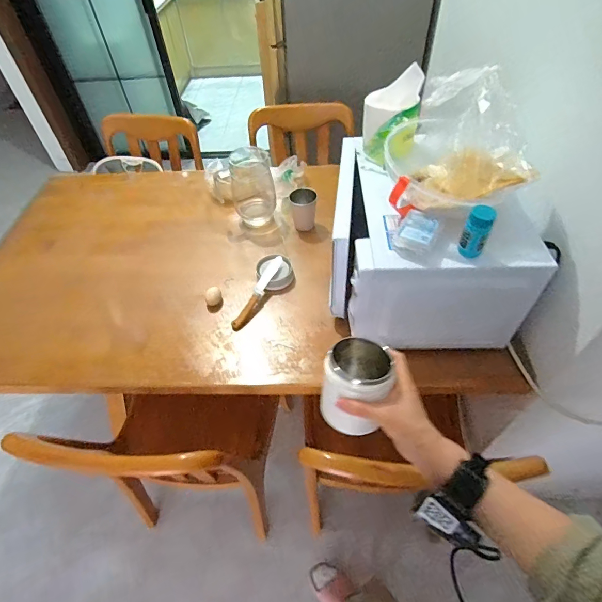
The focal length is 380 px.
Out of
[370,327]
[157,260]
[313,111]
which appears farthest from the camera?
[313,111]

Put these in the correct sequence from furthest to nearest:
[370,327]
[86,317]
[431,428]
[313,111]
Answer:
[313,111] > [86,317] > [370,327] > [431,428]

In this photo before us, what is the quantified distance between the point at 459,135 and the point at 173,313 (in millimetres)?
715

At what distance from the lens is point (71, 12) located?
208.2cm

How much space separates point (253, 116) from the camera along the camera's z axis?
4.790 feet

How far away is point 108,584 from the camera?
124.7 centimetres

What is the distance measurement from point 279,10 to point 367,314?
1.298 metres

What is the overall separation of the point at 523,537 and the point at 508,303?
1.389 ft

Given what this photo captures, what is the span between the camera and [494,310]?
73.8 cm

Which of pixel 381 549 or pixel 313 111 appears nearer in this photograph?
pixel 381 549

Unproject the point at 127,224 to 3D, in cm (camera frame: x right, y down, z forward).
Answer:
(-54.0, -24.0, 116.9)

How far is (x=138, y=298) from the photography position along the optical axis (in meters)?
0.955

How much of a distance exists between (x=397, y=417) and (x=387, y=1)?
5.329 feet

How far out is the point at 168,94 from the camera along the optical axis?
2426 mm

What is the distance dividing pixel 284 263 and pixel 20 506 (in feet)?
4.438

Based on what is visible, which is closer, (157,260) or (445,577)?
(157,260)

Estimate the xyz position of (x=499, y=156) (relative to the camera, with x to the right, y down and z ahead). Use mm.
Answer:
(329, -240, 639)

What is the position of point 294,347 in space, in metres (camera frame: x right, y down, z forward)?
(-0.015, 0.104, 0.863)

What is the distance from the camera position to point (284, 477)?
1.363 metres

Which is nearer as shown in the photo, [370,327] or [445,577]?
[370,327]

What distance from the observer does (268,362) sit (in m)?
0.845

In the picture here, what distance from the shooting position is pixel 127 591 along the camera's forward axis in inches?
48.39

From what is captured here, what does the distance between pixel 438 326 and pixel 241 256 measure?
1.752 ft
